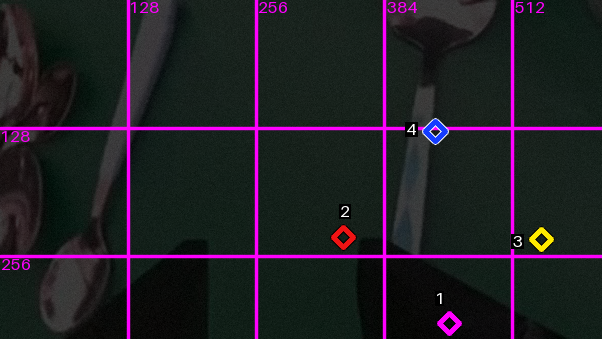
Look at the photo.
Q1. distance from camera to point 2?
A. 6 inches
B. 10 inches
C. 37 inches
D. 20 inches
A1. B

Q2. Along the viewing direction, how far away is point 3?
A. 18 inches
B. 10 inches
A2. B

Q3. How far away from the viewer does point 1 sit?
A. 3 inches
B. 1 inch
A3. A

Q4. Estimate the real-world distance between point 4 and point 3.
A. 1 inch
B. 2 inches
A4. B

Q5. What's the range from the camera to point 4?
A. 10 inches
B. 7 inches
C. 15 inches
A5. A

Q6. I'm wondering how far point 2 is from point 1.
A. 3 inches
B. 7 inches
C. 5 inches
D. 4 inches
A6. B

